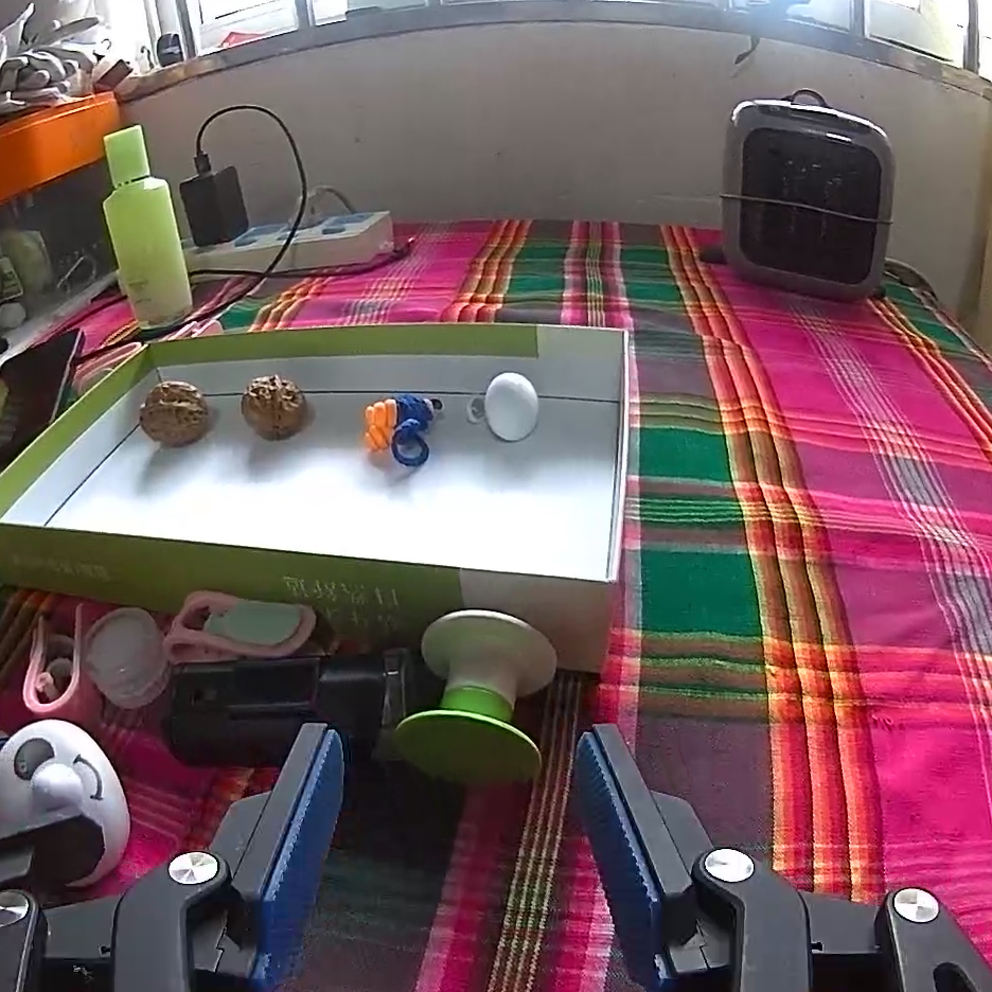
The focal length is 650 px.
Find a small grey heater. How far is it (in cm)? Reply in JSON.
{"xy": [808, 176], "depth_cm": 30.7}
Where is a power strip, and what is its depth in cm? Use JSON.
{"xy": [354, 237], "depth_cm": 44.3}
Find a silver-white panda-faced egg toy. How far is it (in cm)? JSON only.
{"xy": [48, 764], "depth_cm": 14.0}
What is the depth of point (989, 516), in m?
0.199
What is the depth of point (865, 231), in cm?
31.1
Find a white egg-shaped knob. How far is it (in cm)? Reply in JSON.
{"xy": [513, 405], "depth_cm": 23.9}
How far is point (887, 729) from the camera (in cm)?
14.6
